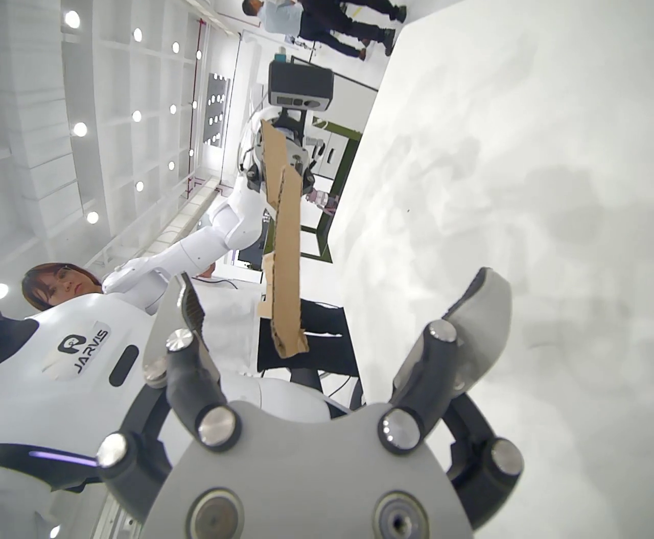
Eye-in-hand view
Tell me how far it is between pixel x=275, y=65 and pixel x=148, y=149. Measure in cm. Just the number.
626.4
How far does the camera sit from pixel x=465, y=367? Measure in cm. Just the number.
7.0
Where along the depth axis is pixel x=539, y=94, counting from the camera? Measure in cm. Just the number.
20.8
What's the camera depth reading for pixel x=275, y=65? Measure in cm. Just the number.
23.4
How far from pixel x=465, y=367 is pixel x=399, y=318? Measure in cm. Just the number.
31.8
